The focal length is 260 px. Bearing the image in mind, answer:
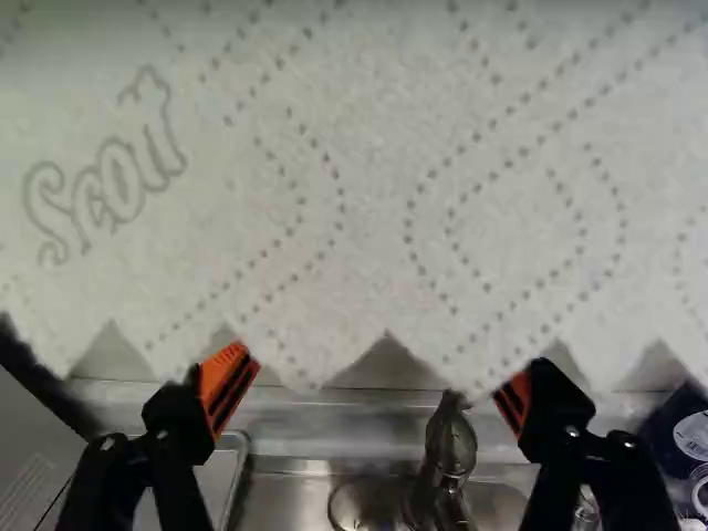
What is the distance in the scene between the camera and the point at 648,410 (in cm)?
35.8

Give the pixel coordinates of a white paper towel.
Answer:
[354,198]

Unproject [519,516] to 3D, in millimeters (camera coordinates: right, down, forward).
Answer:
(198, 306, 329)

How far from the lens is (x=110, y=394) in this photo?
14.69 inches

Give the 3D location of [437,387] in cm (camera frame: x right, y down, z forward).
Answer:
(10.6, 16.1, 38.0)

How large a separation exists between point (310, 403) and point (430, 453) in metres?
0.182

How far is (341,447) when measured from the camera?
0.401 metres

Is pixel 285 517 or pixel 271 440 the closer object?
pixel 285 517

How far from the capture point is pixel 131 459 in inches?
3.96

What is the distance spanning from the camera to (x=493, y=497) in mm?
346

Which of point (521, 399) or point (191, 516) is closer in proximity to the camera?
point (191, 516)

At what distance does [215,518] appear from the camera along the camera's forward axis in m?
0.325

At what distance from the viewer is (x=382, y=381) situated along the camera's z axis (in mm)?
371

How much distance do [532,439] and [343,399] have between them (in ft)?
0.968

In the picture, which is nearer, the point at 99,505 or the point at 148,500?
the point at 99,505

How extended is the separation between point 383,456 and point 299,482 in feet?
0.407

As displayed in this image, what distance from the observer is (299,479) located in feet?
1.214

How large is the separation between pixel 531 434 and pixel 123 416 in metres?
0.526
